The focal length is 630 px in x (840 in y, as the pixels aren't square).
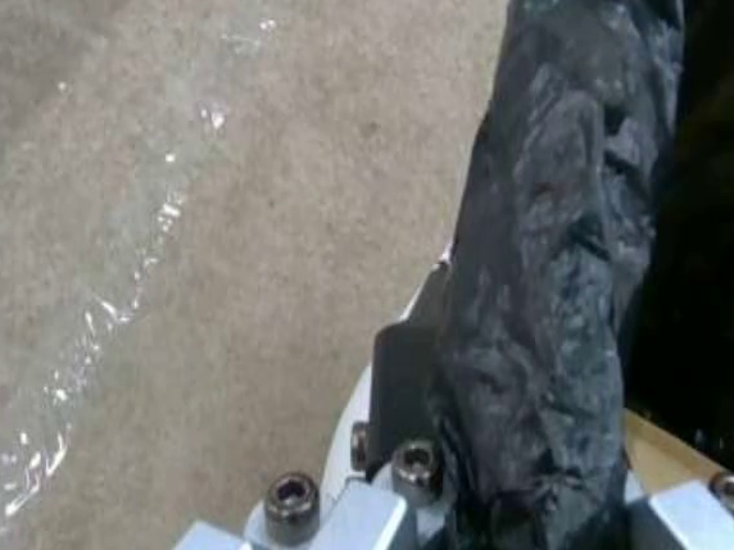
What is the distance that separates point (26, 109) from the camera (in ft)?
1.776

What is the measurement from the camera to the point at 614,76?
3.95 inches

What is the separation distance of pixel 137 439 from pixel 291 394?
4.27 inches

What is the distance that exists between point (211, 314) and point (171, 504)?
0.113 metres

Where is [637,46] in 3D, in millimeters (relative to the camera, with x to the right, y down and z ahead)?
(46, -29, 104)

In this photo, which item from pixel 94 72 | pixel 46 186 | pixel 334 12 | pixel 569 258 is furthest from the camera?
pixel 334 12

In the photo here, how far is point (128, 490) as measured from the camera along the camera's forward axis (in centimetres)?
42.7

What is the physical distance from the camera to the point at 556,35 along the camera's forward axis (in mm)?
104

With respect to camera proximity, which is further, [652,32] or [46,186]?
[46,186]

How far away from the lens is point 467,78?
2.090 feet

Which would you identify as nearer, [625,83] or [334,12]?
[625,83]

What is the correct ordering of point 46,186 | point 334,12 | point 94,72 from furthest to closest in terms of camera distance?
point 334,12 > point 94,72 > point 46,186

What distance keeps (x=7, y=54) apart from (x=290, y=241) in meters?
0.275

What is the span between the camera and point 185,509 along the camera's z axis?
0.426m

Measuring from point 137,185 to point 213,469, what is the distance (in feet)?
0.644

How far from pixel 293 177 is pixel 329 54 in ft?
0.398

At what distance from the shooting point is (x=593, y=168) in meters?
0.097

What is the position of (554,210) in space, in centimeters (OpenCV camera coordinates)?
(2.9, -0.7, 9.6)

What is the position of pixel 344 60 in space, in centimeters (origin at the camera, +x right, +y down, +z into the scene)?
(-2.1, -15.6, 62.1)

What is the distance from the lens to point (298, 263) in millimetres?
520

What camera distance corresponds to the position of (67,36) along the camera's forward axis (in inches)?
22.86

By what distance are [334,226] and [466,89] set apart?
0.192 meters
